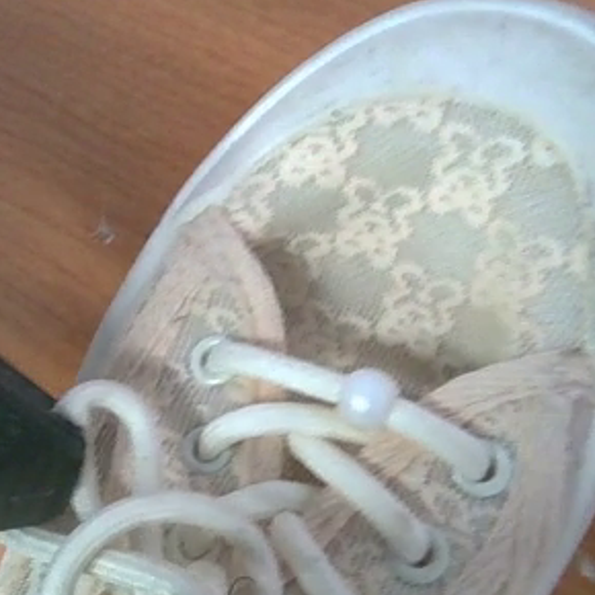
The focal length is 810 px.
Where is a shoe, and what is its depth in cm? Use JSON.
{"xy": [323, 345], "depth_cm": 14.9}
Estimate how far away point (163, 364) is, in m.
0.141
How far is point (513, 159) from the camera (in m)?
0.130
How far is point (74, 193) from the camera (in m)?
0.210
